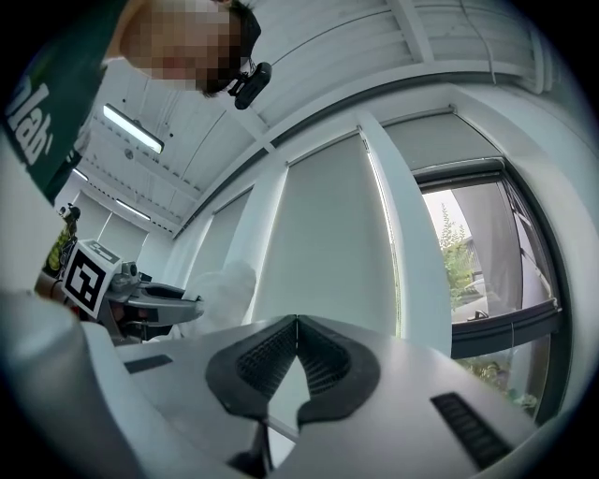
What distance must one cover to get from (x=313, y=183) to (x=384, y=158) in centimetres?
55.5

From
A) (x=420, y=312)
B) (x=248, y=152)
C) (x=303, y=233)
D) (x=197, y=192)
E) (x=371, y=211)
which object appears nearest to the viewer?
(x=420, y=312)

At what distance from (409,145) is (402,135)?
0.481 ft

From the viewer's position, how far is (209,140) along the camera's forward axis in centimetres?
138.2

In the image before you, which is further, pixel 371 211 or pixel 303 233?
pixel 303 233

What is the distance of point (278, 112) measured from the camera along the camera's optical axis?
1.111 meters

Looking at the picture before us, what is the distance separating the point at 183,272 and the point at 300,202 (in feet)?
6.865

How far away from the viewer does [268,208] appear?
3.384 ft

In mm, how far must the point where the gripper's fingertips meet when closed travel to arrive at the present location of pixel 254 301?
806

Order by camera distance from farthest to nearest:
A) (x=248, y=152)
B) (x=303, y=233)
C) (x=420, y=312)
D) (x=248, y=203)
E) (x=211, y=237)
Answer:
(x=211, y=237), (x=248, y=152), (x=248, y=203), (x=303, y=233), (x=420, y=312)

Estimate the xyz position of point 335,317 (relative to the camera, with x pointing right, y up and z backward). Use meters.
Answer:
(0.139, -0.299, -0.514)

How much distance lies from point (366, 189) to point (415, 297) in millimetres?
593

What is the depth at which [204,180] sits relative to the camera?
199.3 centimetres

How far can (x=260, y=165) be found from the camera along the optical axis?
1.417m

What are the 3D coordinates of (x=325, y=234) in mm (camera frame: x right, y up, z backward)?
(129, 41, -726)

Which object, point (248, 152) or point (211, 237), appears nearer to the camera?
point (248, 152)

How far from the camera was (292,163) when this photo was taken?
129.6cm

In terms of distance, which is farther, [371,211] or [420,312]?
[371,211]

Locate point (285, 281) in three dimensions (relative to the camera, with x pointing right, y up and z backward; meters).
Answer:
(-0.077, -0.207, -0.736)

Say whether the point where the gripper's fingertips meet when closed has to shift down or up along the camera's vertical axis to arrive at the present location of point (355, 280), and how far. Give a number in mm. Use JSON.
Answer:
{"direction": "down", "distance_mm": 100}

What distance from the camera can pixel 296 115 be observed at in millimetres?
1007

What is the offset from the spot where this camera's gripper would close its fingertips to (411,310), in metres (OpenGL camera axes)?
(0.278, -0.113, -0.168)

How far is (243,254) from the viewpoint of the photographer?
2.730 feet

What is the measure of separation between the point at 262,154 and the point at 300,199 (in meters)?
1.049

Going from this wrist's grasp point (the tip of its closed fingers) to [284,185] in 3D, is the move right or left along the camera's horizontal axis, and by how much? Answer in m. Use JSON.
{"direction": "left", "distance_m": 0.138}

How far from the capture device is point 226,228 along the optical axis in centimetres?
160.3

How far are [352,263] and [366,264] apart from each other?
0.060 meters
